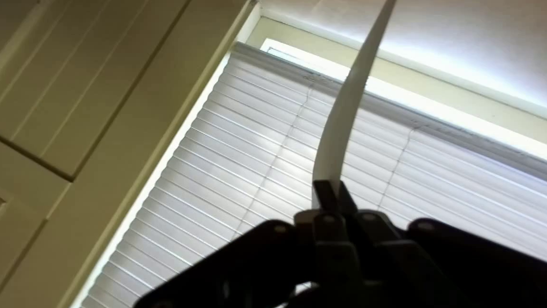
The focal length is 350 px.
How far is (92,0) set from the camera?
0.761 meters

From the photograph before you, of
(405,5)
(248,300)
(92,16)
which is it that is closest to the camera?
(248,300)

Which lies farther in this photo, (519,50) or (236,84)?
(236,84)

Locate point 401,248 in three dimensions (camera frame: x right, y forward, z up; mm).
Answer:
(37, 101, -27)

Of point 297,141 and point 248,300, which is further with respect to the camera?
point 297,141

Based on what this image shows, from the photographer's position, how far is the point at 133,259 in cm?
71.8

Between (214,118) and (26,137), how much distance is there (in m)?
0.381

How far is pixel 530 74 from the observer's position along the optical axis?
530 mm

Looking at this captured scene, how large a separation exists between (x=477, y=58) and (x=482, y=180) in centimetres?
23.9

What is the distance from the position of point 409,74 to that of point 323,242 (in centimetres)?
66.8

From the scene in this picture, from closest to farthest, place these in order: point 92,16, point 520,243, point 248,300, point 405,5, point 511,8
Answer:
point 248,300 → point 511,8 → point 405,5 → point 520,243 → point 92,16

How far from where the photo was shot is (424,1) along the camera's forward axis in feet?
1.576

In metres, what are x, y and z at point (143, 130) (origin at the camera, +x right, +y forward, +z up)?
(-0.256, 0.685, 0.046)

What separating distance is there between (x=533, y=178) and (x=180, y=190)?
2.229 ft

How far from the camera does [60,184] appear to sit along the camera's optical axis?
680 millimetres

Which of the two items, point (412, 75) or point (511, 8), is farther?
point (412, 75)

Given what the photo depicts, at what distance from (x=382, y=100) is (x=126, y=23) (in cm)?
55.6

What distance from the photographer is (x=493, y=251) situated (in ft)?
0.348

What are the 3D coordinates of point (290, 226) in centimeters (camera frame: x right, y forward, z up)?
(0.6, 12.2, -2.5)

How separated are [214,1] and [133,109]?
27.5 centimetres

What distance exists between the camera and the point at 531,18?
1.419ft

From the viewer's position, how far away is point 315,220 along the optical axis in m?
0.127

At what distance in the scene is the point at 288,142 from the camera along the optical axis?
0.725 m
